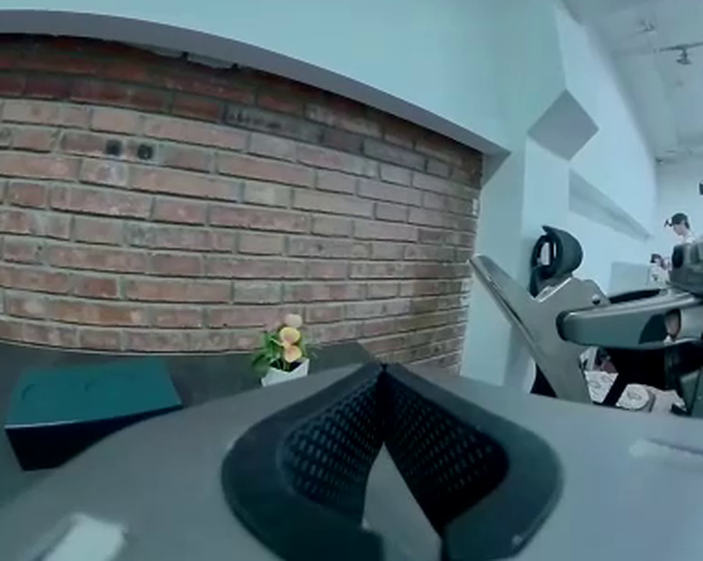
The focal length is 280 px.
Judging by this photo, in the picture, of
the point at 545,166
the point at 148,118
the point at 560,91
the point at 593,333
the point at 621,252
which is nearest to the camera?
the point at 593,333

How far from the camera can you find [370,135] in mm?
711

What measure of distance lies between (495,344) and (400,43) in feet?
3.386

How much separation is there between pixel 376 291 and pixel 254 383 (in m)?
0.421

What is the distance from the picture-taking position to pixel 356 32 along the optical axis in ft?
1.617

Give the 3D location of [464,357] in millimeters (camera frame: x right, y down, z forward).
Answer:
(447, 322, 1066)

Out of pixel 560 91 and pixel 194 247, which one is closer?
pixel 194 247

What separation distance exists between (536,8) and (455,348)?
1.420 metres

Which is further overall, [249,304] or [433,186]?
[433,186]

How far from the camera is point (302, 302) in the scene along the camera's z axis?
72.4 cm

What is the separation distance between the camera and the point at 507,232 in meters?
0.885

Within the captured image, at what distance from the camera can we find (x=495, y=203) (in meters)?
0.910

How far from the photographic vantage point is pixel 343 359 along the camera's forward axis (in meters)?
0.700

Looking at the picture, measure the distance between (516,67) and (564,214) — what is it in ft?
2.123

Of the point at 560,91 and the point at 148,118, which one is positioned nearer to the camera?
the point at 148,118

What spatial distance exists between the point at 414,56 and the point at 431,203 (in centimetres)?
45.5

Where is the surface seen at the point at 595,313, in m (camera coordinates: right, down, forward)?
(0.173, 0.031, 0.160)

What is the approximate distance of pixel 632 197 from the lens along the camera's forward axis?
181.0cm

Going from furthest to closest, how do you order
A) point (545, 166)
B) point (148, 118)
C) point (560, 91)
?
1. point (545, 166)
2. point (560, 91)
3. point (148, 118)

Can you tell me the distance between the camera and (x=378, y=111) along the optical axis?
70.3cm

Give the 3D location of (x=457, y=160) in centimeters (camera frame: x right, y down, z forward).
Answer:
(37.6, -42.1, 88.1)

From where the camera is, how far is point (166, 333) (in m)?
0.586

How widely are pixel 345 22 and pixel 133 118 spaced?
52.1 centimetres
